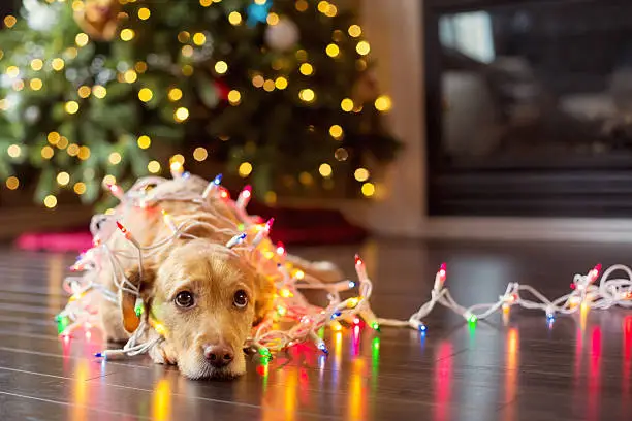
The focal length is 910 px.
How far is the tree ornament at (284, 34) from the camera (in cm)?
404.7
